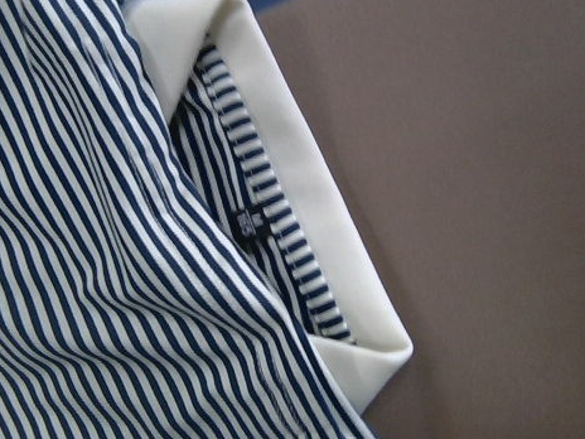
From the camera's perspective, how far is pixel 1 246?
22.8 centimetres

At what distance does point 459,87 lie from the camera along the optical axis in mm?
237

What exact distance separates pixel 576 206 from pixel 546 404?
7.9cm

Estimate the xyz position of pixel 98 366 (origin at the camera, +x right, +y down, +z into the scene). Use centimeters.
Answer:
(-7.6, 5.8, 22.5)

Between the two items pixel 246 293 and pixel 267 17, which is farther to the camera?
pixel 267 17

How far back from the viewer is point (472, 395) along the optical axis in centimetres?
23.4

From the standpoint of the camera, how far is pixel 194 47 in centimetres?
22.1

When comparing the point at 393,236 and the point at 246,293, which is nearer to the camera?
the point at 246,293

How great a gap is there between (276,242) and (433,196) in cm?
6.5

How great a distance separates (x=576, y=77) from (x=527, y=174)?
1.67 inches

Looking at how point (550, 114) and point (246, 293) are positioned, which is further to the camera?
point (550, 114)

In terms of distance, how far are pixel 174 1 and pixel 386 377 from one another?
6.50 inches

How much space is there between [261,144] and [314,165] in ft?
0.073

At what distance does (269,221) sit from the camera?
228 millimetres

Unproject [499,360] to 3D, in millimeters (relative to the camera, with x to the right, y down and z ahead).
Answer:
(82, 56, 234)

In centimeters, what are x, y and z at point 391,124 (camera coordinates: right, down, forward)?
(3.9, -3.8, 23.7)

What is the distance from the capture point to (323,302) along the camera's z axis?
0.226 meters

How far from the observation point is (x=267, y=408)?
217 mm

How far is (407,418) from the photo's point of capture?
0.768 ft

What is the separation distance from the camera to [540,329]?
9.24 inches

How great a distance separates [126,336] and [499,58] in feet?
0.601
